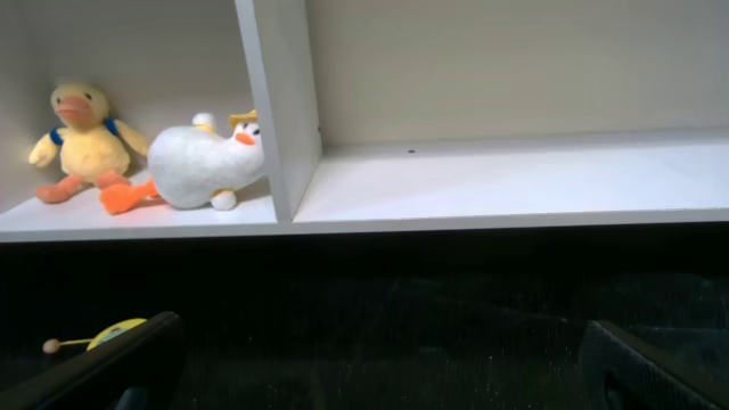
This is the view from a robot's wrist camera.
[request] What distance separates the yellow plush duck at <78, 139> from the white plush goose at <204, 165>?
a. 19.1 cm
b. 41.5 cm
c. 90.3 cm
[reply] a
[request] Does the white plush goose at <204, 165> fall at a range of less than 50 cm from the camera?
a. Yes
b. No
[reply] a
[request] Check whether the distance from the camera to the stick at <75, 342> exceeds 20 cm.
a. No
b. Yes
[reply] b
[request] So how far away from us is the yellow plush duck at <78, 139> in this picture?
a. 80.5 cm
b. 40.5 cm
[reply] b
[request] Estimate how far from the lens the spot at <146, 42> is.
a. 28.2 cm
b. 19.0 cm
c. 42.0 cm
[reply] c
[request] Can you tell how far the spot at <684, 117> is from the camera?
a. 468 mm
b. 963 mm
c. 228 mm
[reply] a
